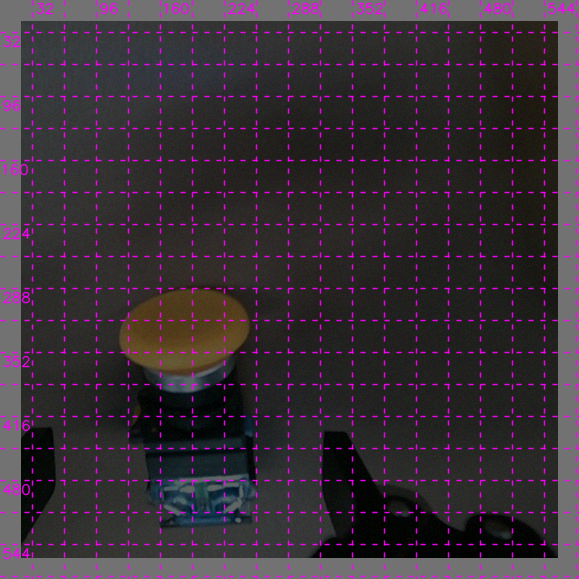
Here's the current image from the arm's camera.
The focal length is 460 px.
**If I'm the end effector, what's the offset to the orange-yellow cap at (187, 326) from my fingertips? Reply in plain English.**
I can touch the orange-yellow cap at (187, 326) with my fingertips by moving 0.0 cm to the left, 4.7 cm up and 2.0 cm back.

